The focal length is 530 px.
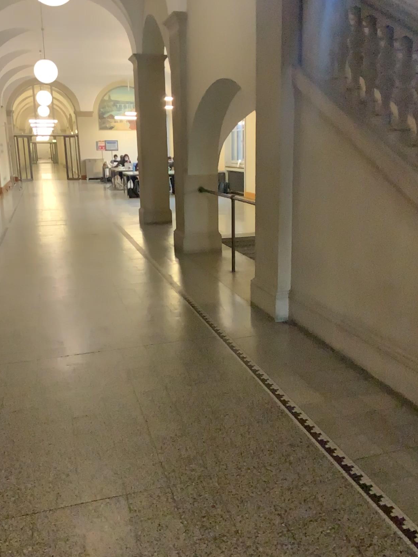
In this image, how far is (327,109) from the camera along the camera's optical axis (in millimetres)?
3845

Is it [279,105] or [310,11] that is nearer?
[310,11]

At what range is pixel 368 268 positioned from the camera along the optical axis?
11.7 feet

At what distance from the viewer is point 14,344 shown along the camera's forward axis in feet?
14.0

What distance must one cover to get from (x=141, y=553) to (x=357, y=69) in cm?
317

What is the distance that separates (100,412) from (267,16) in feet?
11.2

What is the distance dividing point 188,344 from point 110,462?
1.62m

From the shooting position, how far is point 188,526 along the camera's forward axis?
7.27 ft

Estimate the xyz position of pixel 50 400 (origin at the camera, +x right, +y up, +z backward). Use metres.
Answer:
(-0.98, -0.75, -3.35)

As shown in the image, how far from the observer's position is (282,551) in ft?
6.81

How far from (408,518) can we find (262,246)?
298 cm

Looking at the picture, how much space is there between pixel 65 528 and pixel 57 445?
0.67 meters

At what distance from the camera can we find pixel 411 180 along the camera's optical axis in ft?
9.94

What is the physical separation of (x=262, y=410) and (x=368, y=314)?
103cm

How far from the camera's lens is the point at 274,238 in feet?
15.4

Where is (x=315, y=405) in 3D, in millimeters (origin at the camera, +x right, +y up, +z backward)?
(634, -756, -3200)

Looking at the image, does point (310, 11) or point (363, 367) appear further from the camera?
point (310, 11)

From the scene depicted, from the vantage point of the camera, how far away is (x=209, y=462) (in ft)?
8.68

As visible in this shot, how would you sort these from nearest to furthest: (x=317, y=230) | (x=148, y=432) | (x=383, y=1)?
(x=148, y=432)
(x=383, y=1)
(x=317, y=230)

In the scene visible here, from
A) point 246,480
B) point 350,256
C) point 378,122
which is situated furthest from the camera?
point 350,256

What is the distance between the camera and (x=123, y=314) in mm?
4929

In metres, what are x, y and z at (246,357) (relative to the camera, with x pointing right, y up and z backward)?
(0.28, -0.58, -3.94)

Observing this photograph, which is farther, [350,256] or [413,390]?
[350,256]
